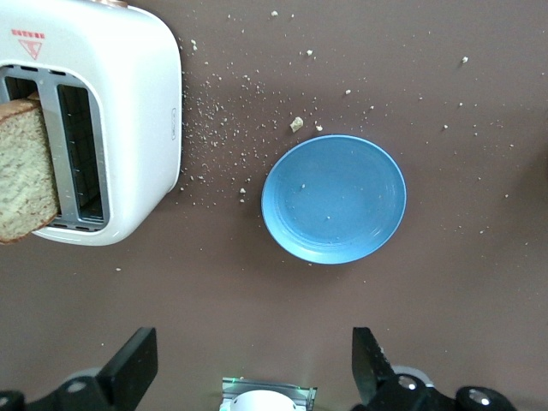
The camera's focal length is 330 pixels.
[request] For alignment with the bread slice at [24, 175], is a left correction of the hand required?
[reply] yes
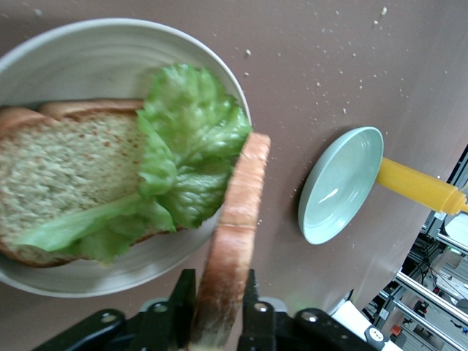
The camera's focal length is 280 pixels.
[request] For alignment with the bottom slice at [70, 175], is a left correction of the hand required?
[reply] yes
